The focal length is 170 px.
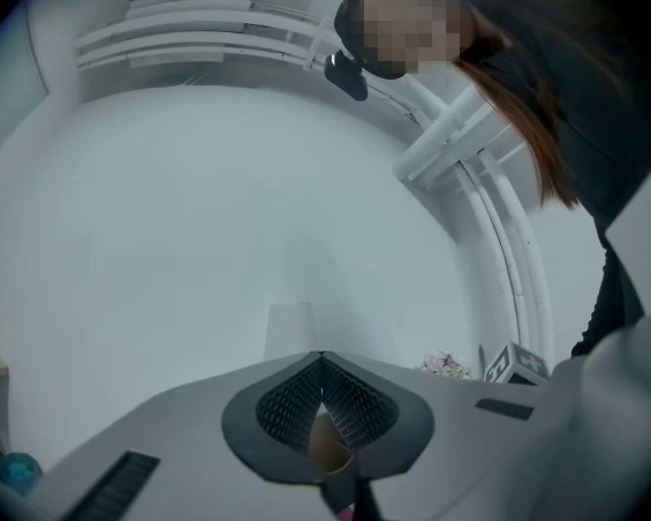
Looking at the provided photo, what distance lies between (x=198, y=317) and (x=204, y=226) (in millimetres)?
313

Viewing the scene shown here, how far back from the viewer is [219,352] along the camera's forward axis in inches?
16.80

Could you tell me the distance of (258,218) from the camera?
24.66 inches

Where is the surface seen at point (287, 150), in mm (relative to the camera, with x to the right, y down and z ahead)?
(-193, -571, 811)

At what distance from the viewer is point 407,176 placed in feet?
3.729

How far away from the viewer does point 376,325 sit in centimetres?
65.9

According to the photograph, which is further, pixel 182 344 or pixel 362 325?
pixel 362 325

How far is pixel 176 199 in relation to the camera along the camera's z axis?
1.711 feet

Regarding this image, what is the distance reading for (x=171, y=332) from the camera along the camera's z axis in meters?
0.387

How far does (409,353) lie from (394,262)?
432 mm

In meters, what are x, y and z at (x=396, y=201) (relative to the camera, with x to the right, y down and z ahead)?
(0.440, -0.370, 1.010)

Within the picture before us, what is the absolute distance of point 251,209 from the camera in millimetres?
628

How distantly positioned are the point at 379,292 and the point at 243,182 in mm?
737

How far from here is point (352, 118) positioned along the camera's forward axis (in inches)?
48.58

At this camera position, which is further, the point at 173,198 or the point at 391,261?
the point at 391,261

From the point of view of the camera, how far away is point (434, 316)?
0.813m

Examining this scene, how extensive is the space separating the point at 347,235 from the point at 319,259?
0.604 ft

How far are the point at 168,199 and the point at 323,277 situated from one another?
0.669 meters

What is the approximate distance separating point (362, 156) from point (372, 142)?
29.3 centimetres

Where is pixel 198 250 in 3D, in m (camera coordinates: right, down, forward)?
(-0.421, -0.037, 0.502)

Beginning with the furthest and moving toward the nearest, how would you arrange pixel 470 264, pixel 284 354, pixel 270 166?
pixel 470 264
pixel 270 166
pixel 284 354

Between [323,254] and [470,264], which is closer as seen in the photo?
[323,254]

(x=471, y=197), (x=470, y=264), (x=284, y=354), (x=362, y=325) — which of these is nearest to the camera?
(x=284, y=354)
